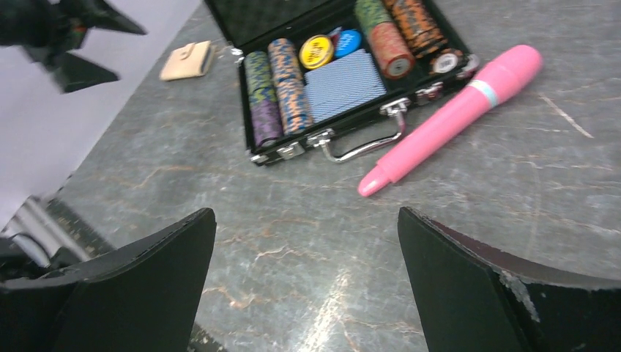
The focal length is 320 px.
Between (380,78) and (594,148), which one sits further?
(380,78)

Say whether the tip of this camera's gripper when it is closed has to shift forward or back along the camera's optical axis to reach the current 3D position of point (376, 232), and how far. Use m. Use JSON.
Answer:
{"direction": "forward", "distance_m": 0.200}

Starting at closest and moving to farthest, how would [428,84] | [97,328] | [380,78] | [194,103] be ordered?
[97,328], [428,84], [380,78], [194,103]

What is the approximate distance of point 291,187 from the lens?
416 millimetres

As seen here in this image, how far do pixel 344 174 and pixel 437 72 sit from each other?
0.158 meters

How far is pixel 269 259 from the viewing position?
1.259 feet

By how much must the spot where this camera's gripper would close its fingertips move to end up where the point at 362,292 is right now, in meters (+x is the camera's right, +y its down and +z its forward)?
(0.057, 0.103, 0.177)

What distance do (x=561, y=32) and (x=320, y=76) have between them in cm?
29.1

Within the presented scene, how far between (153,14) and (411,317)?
31.39 inches

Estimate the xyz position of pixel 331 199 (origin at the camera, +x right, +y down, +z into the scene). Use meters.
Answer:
(0.027, 0.027, 0.387)

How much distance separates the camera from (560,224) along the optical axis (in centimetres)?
28.7

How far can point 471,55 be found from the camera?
0.355m

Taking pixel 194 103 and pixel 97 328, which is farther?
pixel 194 103

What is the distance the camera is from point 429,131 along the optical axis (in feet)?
1.119

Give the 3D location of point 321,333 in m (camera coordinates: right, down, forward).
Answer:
(0.013, 0.161, 0.326)

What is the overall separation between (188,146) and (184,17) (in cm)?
38.4

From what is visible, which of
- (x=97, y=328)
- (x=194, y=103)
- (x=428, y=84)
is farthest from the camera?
(x=194, y=103)

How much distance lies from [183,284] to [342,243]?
0.864ft

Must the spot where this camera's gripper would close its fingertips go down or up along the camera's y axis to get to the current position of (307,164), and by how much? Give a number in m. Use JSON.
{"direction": "up", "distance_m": 0.034}

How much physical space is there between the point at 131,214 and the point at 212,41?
1.215 ft

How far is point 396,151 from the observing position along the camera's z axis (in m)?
0.347

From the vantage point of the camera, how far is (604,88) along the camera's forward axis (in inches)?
12.69

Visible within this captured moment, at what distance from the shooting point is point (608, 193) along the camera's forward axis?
0.931ft

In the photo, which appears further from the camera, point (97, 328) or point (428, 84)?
point (428, 84)

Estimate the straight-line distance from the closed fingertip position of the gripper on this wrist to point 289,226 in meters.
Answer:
0.248

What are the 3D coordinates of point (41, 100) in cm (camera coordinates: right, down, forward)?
(-52.4, -15.0, 61.3)

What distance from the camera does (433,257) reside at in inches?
4.25
